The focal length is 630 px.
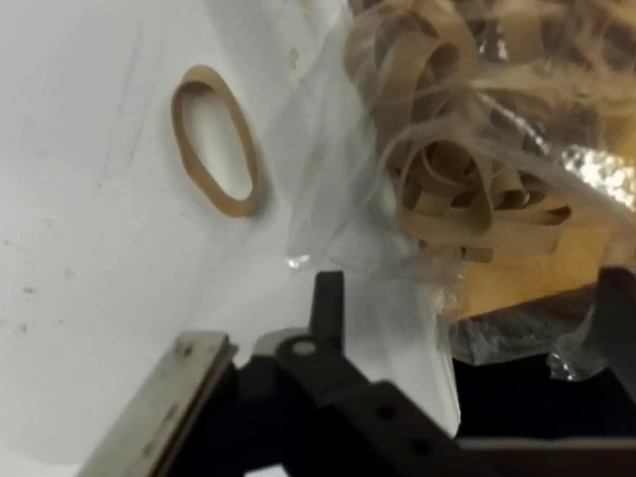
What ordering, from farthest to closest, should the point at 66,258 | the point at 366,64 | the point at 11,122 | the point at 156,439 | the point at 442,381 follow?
the point at 442,381 > the point at 66,258 > the point at 11,122 > the point at 366,64 > the point at 156,439

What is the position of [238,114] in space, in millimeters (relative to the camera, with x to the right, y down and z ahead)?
(-28, -43, 222)

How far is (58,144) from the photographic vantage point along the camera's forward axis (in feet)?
0.77

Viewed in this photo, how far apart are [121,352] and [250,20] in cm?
16.4

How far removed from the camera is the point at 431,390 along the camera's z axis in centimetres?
29.7

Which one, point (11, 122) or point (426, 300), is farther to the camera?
point (426, 300)

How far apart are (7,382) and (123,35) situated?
181mm

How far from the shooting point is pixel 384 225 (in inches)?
9.32

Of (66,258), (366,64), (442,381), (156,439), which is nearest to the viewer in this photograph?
(156,439)

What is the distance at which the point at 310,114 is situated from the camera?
0.22m

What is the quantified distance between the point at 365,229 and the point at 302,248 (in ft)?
0.10

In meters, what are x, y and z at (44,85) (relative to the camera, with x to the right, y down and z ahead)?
(-0.093, -0.052, 0.222)

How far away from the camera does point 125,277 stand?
0.27m

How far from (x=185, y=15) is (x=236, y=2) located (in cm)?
1.7

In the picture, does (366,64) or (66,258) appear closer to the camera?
(366,64)

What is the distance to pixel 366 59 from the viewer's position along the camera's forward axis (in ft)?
0.67

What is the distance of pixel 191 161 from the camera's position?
232mm

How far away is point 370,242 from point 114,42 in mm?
114

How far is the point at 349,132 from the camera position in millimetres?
220

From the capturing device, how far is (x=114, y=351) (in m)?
0.29

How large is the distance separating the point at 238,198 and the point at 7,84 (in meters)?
0.09

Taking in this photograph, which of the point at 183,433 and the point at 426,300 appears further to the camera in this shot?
the point at 426,300

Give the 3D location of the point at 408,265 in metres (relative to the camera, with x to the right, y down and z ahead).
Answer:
(0.036, 0.011, 0.250)
